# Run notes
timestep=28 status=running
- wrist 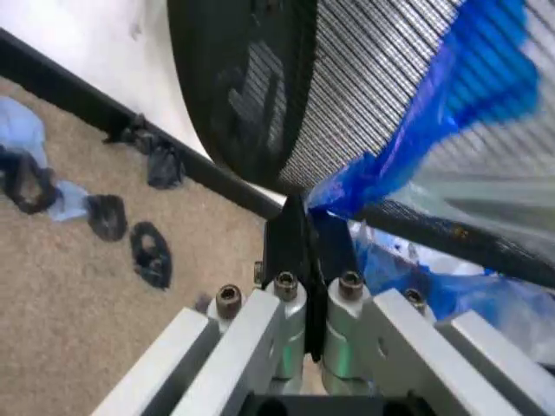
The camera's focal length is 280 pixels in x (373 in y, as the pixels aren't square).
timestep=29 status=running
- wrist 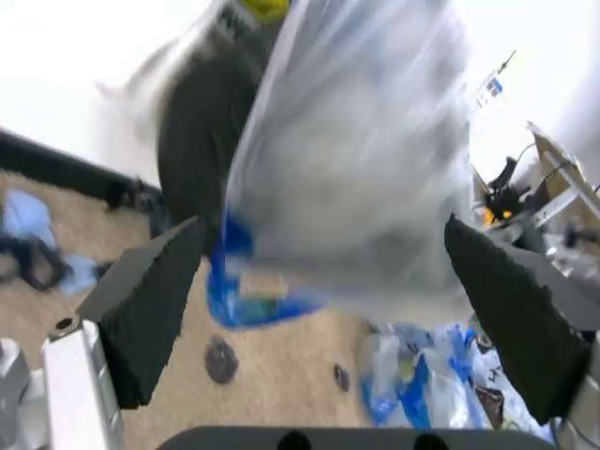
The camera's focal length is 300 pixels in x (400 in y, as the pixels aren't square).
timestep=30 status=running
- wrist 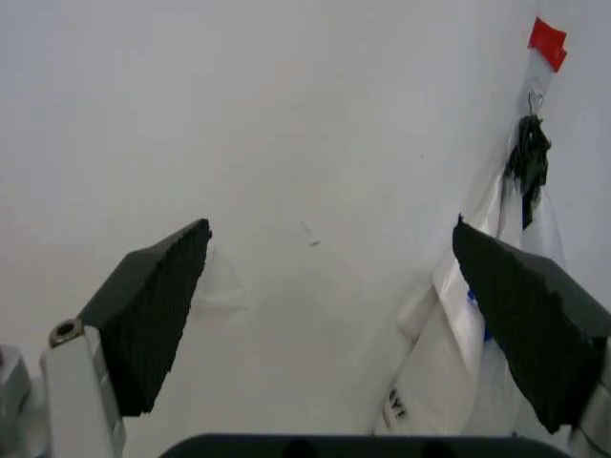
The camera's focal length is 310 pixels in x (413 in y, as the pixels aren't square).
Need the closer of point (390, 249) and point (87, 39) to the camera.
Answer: Point (87, 39).
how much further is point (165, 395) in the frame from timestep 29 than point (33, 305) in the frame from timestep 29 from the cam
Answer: Close to 5.9 cm.
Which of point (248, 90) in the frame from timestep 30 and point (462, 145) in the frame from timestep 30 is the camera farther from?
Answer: It would be point (462, 145) in the frame from timestep 30.
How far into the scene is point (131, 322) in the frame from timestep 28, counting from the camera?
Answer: Looks like 37.1 cm.
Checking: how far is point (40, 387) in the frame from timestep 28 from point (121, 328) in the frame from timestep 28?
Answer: Looks like 9.0 cm.
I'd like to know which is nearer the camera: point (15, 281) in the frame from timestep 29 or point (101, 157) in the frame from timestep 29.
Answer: Point (15, 281) in the frame from timestep 29 is the nearer one.
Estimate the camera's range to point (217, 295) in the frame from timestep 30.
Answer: That's 36.6 cm.
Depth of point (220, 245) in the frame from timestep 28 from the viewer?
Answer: The depth is 55.4 cm.
